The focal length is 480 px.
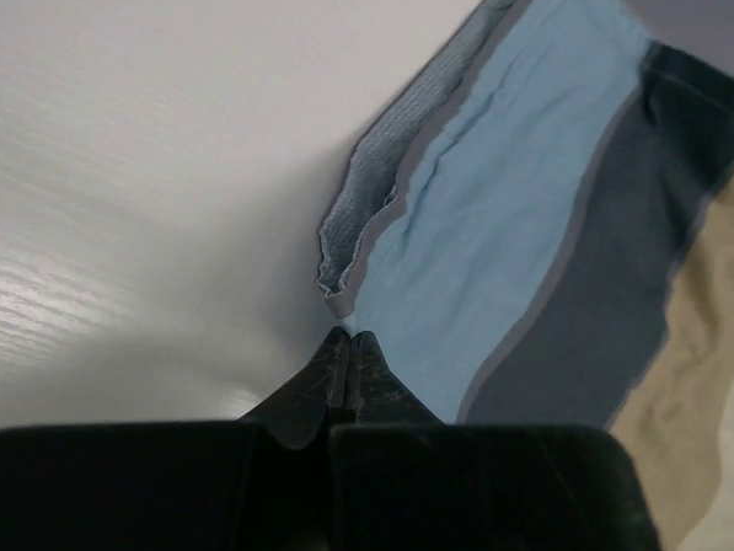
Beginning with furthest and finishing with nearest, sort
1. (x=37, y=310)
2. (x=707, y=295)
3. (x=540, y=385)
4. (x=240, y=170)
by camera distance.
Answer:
(x=707, y=295)
(x=540, y=385)
(x=240, y=170)
(x=37, y=310)

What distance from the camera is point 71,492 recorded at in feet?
0.104

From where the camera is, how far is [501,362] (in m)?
0.261

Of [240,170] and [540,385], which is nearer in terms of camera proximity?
[240,170]

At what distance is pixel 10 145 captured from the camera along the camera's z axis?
16.5 cm

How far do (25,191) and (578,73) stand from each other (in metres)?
0.312

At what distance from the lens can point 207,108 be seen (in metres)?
0.196

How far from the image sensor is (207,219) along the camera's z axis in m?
0.186

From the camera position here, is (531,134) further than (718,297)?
No

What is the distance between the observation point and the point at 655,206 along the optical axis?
0.346 m

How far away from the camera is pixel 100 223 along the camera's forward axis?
17.0cm

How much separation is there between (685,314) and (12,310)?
1.323 ft

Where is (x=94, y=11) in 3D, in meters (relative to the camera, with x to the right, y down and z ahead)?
(-0.104, -0.100, 0.185)

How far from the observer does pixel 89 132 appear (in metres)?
0.176

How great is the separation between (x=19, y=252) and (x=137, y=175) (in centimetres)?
4.7

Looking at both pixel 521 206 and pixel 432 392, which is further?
pixel 521 206

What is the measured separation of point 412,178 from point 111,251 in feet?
0.425

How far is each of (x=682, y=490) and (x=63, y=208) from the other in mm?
404

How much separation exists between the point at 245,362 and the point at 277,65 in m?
0.129

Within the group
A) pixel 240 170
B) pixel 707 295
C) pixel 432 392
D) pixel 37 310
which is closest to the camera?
pixel 37 310

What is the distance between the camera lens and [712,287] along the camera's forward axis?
360mm

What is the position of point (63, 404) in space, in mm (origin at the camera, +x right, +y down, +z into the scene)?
(-97, 41, 153)

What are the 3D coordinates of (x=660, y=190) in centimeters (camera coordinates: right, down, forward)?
(21.6, -6.3, 35.0)
